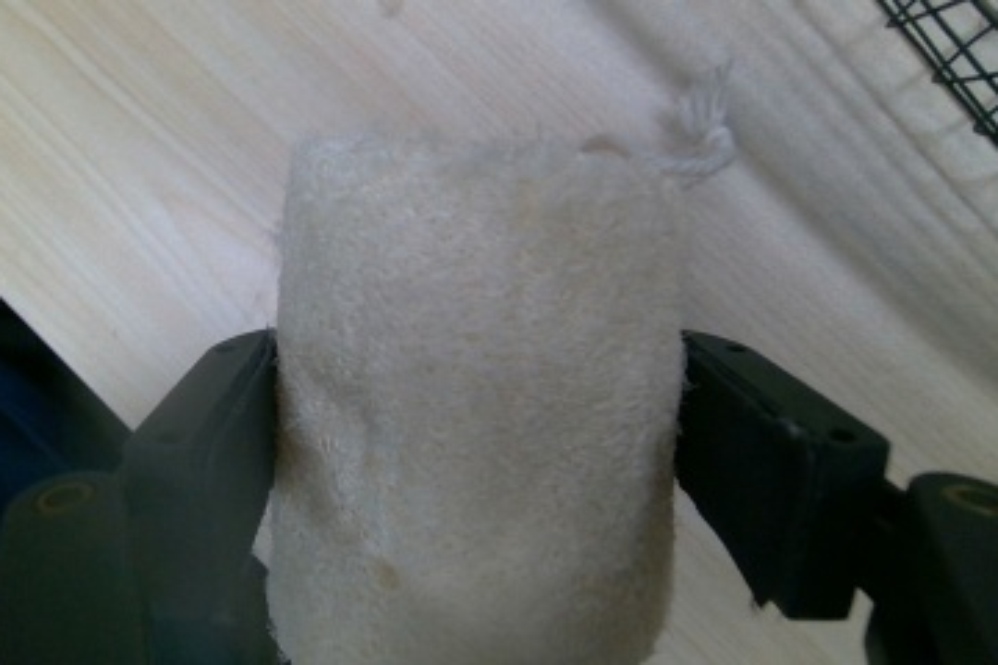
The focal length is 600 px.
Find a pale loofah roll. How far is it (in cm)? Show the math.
Pixel: (480, 350)
Edge pixels: (284, 398), (675, 411)
Span in the image = sqrt((675 - 284)^2 + (411 - 398)^2) = 391 px
True span ≈ 5.5 cm
Depth = focal length * true span / span in the image = 600 * 5.5 / 391 = 8.4 cm
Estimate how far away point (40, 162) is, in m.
0.18
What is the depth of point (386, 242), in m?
0.08
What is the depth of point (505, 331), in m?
0.08
